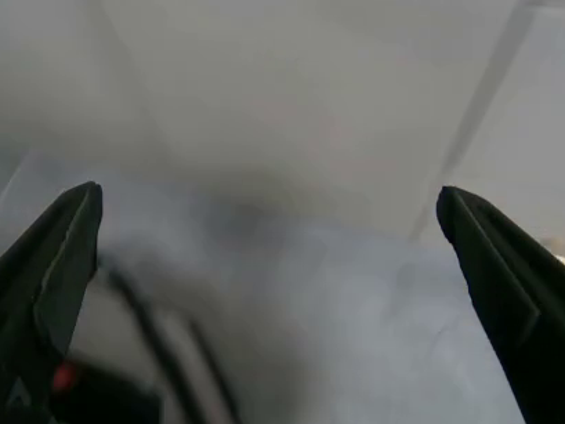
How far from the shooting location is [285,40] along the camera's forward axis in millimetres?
385

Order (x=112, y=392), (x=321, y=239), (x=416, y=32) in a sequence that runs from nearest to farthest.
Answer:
(x=416, y=32) → (x=112, y=392) → (x=321, y=239)

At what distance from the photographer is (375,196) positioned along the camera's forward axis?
0.565 metres

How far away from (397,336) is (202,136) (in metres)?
0.431

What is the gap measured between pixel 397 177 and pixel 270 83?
18.2cm

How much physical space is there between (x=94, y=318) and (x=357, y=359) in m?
0.472

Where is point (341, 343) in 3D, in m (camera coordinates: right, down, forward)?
(0.093, 0.208, 0.723)

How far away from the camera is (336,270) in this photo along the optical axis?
0.768 meters

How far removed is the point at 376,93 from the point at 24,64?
0.438m

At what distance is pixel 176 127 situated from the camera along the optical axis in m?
0.564

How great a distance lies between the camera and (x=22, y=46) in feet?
1.669

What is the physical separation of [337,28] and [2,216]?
33.67 inches

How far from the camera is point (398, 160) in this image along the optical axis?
487 mm

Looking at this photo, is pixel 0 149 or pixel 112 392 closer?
pixel 112 392

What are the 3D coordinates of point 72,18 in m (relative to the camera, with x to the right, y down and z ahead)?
(-0.215, -0.199, 0.441)

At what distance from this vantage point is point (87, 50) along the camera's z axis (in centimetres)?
47.8

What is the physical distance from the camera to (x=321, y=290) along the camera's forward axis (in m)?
0.758

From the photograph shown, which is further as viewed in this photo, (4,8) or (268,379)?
(268,379)

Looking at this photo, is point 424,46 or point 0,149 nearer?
point 424,46

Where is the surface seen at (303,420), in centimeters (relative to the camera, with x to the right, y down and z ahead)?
(3.2, 32.2, 70.0)

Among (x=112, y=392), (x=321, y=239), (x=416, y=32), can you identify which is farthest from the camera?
(x=321, y=239)

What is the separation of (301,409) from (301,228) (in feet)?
0.982

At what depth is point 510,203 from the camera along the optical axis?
1.639ft
